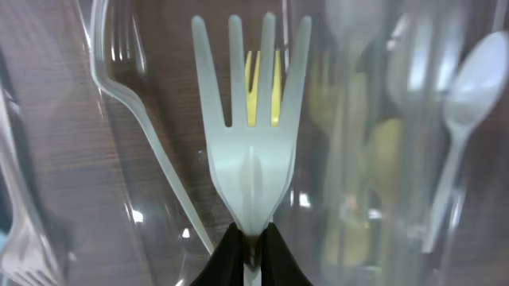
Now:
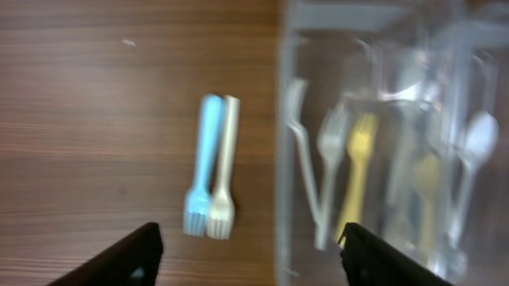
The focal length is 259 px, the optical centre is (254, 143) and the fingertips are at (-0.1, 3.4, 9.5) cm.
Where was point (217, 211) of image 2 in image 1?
[16, 259]
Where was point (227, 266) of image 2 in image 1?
out of view
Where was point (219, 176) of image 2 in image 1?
[10, 198]
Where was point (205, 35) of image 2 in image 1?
out of view
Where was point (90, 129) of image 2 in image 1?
out of view
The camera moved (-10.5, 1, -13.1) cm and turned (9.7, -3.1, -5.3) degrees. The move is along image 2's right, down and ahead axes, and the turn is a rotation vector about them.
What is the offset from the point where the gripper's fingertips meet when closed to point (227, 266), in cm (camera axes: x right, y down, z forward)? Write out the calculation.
Match in image 1: out of view, so can't triangulate
Depth: about 31.3 cm
Right of the camera = (x - centre x) * depth / focal length = (227 - 254) * 31.3 / 259 = -3.3 cm
Down from the camera = (y - centre y) * depth / focal length = (266 - 143) * 31.3 / 259 = 14.9 cm
Offset = (right, down, depth) - fingertips = (-3.3, 14.9, 31.3) - (-0.1, 3.4, 9.5) = (-3.2, 11.5, 21.8) cm
Between the fingers? no
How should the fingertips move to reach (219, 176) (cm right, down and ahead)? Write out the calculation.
Match in image 1: (10, 198)
Lens distortion: small
With the camera's turn undone = (10, 198) rotated by (-9.7, 3.1, 5.3) degrees = (20, 219)
Parallax in x = 20 - 219 = -199 px
Pixels from centre = 20 - 254 = -234 px
Depth = (focal length * move right - pixels from centre * move ahead) / parallax = (259 * (-10.5) - (-234) * (-13.1)) / (-199) = (-2719.5 - 3065.4) / (-199) = -5784.9 / (-199) = 29.1 cm
Right of the camera = (x - centre x) * depth / focal length = (219 - 254) * 29.1 / 259 = -3.9 cm
Down from the camera = (y - centre y) * depth / focal length = (176 - 143) * 29.1 / 259 = 3.7 cm
Offset = (right, down, depth) - fingertips = (-3.9, 3.7, 29.1) - (-0.1, 3.4, 9.5) = (-3.8, 0.3, 19.6) cm
Between the fingers? no
